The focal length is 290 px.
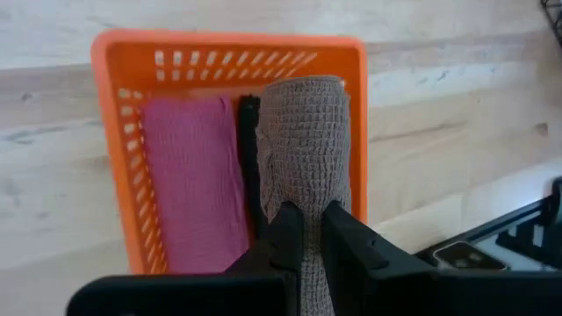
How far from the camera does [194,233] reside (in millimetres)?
152

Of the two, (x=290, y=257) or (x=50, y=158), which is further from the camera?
(x=50, y=158)

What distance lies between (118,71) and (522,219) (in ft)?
1.350

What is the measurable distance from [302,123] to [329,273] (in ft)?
0.173

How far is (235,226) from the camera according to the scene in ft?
0.523

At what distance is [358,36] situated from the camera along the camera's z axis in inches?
8.09

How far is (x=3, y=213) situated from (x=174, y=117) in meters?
0.106

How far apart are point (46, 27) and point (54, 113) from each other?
4.3 centimetres

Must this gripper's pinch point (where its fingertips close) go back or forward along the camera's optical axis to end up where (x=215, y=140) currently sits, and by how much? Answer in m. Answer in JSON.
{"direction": "forward", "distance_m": 0.037}

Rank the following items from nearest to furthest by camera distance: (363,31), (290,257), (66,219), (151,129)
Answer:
(290,257) → (151,129) → (66,219) → (363,31)

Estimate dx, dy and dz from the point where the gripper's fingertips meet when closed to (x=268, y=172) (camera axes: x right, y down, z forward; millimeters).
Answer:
(-16, -14, 6)

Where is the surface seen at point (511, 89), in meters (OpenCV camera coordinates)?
(0.225, -0.070, 0.277)

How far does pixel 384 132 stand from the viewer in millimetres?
230

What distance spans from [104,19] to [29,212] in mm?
111

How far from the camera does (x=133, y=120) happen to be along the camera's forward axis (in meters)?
0.130

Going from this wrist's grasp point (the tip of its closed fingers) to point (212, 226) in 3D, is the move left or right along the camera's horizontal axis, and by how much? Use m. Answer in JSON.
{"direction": "left", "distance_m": 0.049}

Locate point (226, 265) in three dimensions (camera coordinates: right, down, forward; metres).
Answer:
(-0.032, 0.059, 0.160)

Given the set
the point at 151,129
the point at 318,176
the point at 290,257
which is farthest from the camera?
the point at 151,129

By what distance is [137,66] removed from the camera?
4.81 inches

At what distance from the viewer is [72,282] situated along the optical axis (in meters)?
0.165

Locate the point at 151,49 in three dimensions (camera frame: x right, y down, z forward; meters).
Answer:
(-0.053, -0.045, 0.113)

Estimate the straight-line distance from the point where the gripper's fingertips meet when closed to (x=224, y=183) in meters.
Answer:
0.061

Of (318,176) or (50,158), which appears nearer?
(318,176)

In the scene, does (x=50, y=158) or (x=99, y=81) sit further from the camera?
(x=50, y=158)

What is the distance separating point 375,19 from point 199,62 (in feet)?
0.471

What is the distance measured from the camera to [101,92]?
110 mm

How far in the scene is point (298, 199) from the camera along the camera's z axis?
4.04 inches
